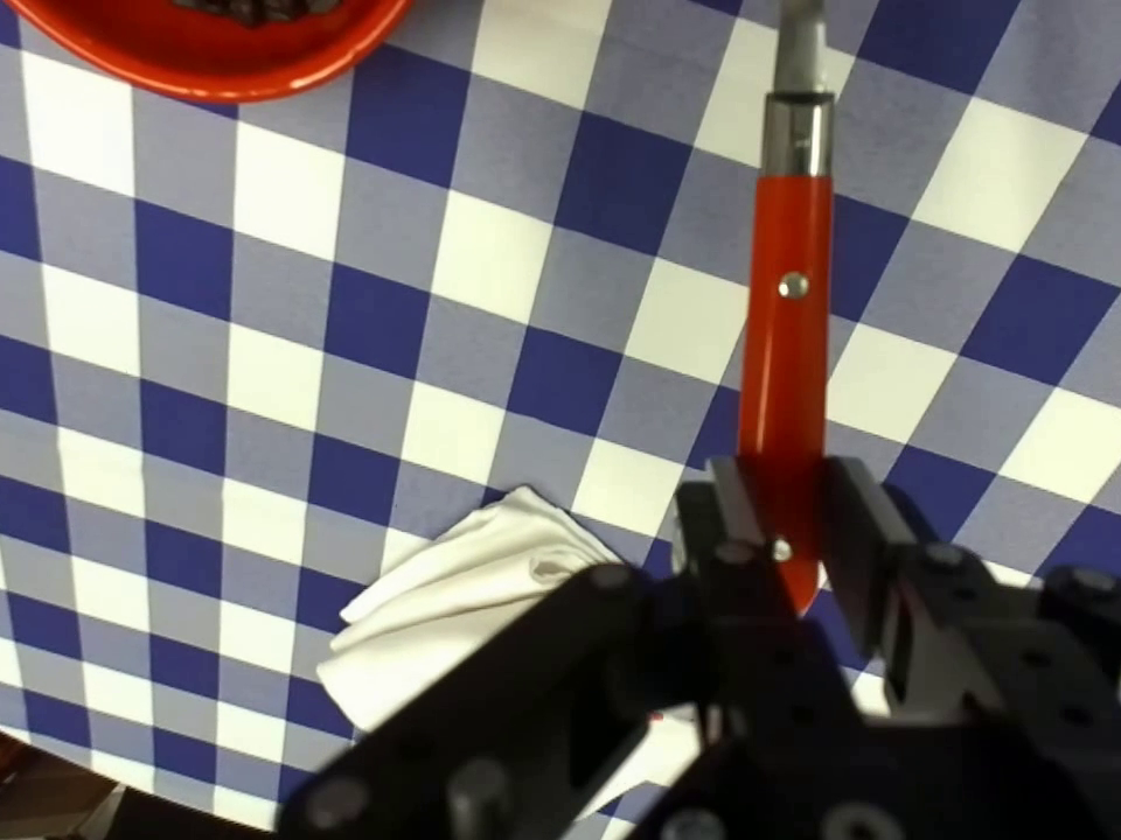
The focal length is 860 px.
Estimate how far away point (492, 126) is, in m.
0.30
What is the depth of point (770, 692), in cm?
9.2
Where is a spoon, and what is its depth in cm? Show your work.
Position in the image: (786, 314)
Edges: (748, 302), (830, 307)
Size in pixels = sqrt((830 - 748)^2 + (307 - 302)^2) = 82 px
True size ≈ 1.5 cm
Distance = focal length * true size / size in pixels = 860 * 1.5 / 82 = 15.7 cm
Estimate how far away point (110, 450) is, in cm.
41.1
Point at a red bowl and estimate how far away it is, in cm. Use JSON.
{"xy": [217, 72], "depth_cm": 25.8}
